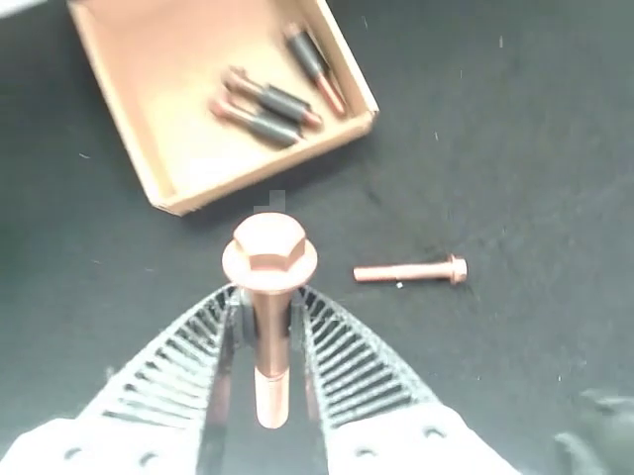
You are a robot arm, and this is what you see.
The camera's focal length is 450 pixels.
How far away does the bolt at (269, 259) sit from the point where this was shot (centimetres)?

9.3 cm

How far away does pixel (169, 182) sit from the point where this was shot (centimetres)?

31.0 cm

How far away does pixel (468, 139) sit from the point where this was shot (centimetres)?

32.0 cm

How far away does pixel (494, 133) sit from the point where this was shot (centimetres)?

32.0 cm

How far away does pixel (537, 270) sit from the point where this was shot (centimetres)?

30.7 cm

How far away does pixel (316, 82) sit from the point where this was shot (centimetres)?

31.8 cm

